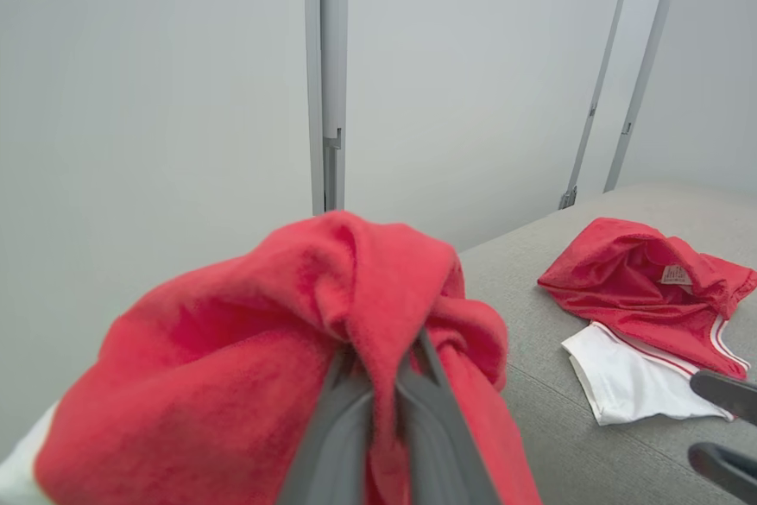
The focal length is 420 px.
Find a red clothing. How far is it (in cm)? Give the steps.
Pixel: (627, 278)
Edge pixels: (638, 338), (679, 239)
Size in pixels = sqrt((679 - 638)**2 + (338 - 239)**2) = 107 px
True size ~ 10.4 cm
Depth = focal length * true size / size in pixels = 420 * 10.4 / 107 = 40.8 cm
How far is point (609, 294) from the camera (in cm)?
45.4
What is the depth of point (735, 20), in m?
1.02
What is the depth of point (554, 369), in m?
0.43
